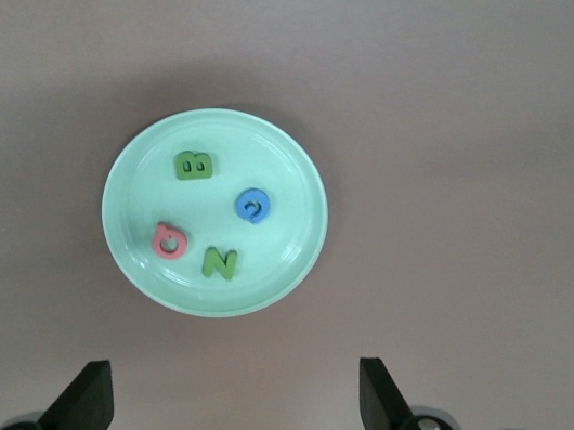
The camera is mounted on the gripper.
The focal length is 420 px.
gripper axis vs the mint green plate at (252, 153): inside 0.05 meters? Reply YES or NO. NO
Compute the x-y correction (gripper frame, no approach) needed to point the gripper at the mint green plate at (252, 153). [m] right by 0.003 meters; up by 0.089 meters
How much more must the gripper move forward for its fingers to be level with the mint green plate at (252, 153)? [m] 0.219 meters
